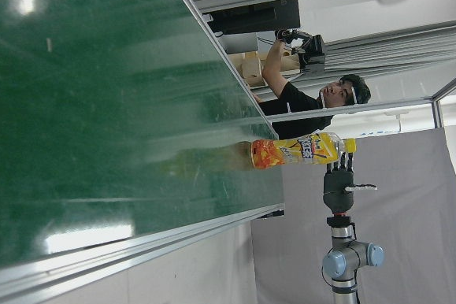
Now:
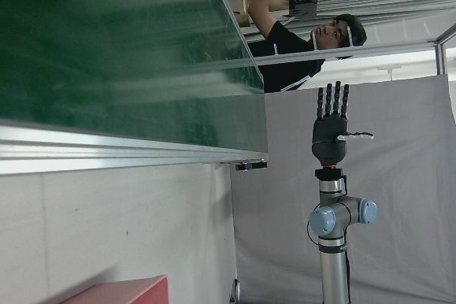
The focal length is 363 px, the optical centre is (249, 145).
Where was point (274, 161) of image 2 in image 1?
[290, 208]
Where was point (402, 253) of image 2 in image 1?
[412, 294]
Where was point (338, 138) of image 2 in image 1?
[346, 189]
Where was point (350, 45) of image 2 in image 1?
[355, 103]
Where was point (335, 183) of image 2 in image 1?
[345, 229]
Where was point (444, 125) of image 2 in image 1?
[444, 173]
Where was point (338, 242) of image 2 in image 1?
[349, 284]
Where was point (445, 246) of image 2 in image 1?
[453, 287]
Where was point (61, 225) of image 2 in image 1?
[136, 270]
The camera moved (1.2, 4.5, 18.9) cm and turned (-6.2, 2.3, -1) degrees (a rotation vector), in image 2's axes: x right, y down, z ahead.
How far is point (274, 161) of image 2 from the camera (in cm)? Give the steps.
In image 1: (290, 208)
Lens distortion: small
Corrected for the turn = (290, 208) rotated by (6.2, -2.3, 1) degrees = (274, 169)
Shift in y = 169 − 161 = 8 px, too small to triangulate
Depth ≈ 156.0 cm
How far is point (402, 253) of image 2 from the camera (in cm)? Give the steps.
In image 1: (412, 294)
Lens distortion: small
Corrected for the turn = (412, 294) rotated by (6.2, -2.3, 1) degrees = (387, 250)
Shift in x = 387 − 402 = -15 px
Pixels from centre = 387 − 249 = 138 px
Depth = (focal length × move right − pixels from centre × move ahead) / shift = (363 × 1.2 − 138 × 18.9) / (-15) = (435.6 − 2608.2) / (-15) = -2172.6 / (-15) = 144.8 cm
